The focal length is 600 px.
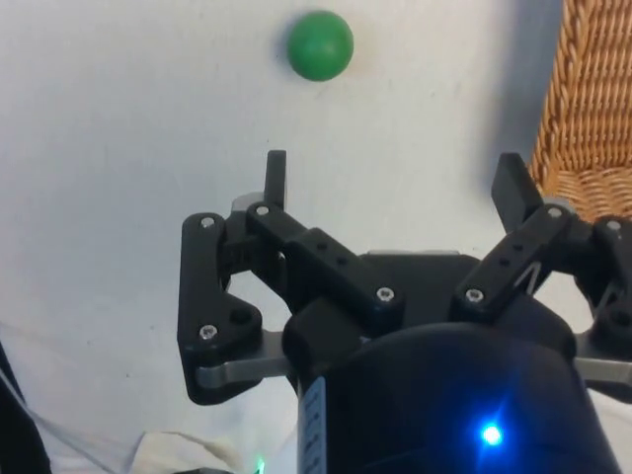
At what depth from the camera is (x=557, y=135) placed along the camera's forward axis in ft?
1.279

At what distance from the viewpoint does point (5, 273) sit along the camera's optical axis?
54.9 centimetres

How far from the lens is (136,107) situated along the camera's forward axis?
0.439m

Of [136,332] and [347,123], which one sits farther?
[136,332]

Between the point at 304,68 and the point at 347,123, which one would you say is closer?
the point at 304,68

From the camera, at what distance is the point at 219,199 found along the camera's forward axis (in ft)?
1.620

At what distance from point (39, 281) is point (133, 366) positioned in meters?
0.140

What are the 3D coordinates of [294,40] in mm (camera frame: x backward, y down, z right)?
(-376, -129, -14)

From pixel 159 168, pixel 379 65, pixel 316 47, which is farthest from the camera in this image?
pixel 159 168

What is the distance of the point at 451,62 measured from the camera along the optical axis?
416mm

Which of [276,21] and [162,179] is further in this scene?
[162,179]

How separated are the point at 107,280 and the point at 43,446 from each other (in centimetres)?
32.2

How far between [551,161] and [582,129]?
0.211 ft

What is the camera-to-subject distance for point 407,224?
51.0 cm

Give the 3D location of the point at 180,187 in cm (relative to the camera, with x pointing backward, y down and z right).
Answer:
(-48.6, -4.9, -11.1)

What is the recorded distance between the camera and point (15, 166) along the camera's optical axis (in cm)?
47.3

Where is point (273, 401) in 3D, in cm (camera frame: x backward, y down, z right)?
(-67.9, 17.4, -5.1)

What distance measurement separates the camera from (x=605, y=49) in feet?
1.333

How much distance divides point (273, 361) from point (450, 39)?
0.326 metres

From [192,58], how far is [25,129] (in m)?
0.143

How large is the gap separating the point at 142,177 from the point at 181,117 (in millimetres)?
66

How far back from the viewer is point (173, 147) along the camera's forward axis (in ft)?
1.514

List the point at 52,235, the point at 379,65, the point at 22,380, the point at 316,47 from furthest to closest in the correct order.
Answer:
1. the point at 22,380
2. the point at 52,235
3. the point at 379,65
4. the point at 316,47
